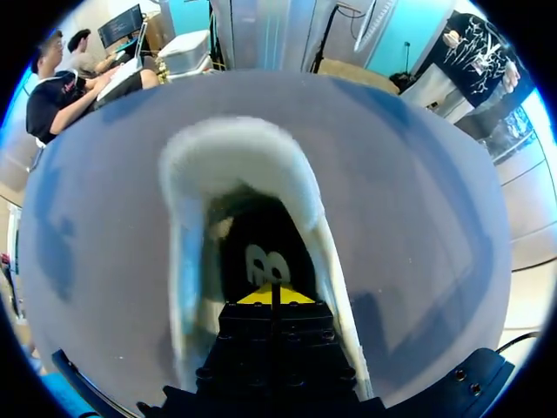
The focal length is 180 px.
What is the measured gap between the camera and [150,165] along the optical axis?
166 mm

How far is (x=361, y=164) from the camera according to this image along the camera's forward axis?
0.18 meters

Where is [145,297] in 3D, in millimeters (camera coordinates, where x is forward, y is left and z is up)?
(131, 127, -82)

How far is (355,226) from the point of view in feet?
0.54

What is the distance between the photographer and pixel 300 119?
0.19 m

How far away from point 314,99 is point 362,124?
0.07m

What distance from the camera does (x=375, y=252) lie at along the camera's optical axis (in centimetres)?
15.9

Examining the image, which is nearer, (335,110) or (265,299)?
(265,299)

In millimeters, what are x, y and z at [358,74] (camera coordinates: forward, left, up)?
(1438, -882, 1509)

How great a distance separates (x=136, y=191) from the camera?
15.7cm

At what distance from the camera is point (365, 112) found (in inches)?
8.31

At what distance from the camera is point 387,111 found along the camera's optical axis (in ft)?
0.72

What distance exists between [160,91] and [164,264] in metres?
0.26

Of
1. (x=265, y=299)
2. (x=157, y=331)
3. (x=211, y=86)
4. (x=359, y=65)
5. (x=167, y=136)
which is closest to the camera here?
(x=265, y=299)

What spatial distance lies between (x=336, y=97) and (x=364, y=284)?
240mm

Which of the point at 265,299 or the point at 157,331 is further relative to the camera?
the point at 157,331

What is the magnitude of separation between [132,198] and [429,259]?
0.35m
